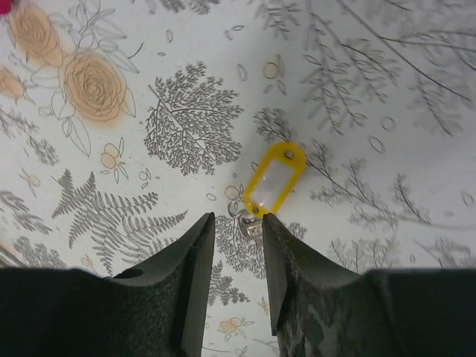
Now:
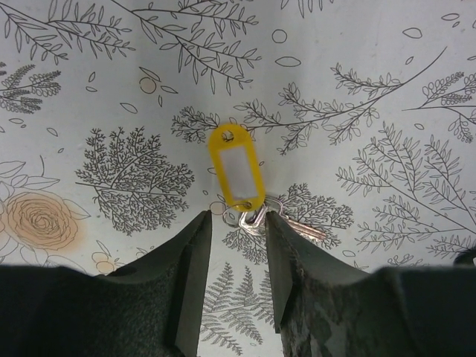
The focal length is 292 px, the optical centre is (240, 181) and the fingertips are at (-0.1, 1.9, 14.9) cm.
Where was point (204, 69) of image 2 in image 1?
[319, 98]
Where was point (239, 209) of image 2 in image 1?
[247, 207]
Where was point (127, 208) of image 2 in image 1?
[168, 136]
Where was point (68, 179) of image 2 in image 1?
[145, 78]
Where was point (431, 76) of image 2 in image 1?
[449, 235]
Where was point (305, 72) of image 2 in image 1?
[379, 161]
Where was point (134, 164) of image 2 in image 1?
[204, 112]
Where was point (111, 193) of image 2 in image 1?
[168, 116]
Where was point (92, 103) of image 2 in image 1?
[219, 45]
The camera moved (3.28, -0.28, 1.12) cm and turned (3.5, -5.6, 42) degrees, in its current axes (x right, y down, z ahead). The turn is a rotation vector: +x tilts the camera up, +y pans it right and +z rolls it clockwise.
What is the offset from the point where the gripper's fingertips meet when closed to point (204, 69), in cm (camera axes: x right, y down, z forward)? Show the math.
Same point in image 1: (319, 98)
Lens distortion: small
Corrected for the turn = (319, 98) rotated by (-3.5, 5.6, -42) degrees = (275, 73)
Parallax in x = 275 − 204 = 71 px
Pixels from centre = 275 − 240 = 35 px
Depth = (focal length × move right − pixels from centre × move ahead) ÷ parallax = (292 × 3.28 − 35 × 1.12) ÷ 71 = (957.76 − 39.2) ÷ 71 = 918.56 ÷ 71 = 12.9 cm
Right of the camera = (x − centre x) × depth ÷ focal length = (204 − 240) × 12.9 ÷ 292 = -1.6 cm
Down from the camera = (y − centre y) × depth ÷ focal length = (69 − 181) × 12.9 ÷ 292 = -4.9 cm
From the fingertips = (right, down, depth) − fingertips = (-1.6, -4.9, 12.9) − (-0.1, 1.9, 14.9) = (-1.5, -6.8, -2.0) cm
Between the fingers? no
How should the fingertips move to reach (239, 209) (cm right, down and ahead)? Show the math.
Same point in image 1: (247, 207)
Lens distortion: small
Corrected for the turn = (247, 207) rotated by (-3.5, 5.6, -42) degrees = (296, 202)
Parallax in x = 296 − 239 = 57 px
Pixels from centre = 296 − 240 = 56 px
Depth = (focal length × move right − pixels from centre × move ahead) ÷ parallax = (292 × 3.28 − 56 × 1.12) ÷ 57 = (957.76 − 62.72) ÷ 57 = 895.04 ÷ 57 = 15.7 cm
Right of the camera = (x − centre x) × depth ÷ focal length = (239 − 240) × 15.7 ÷ 292 = -0.1 cm
Down from the camera = (y − centre y) × depth ÷ focal length = (209 − 181) × 15.7 ÷ 292 = 1.5 cm
From the fingertips = (right, down, depth) − fingertips = (-0.1, 1.5, 15.7) − (-0.1, 1.9, 14.9) = (0.0, -0.4, 0.8) cm
Between the fingers? maybe
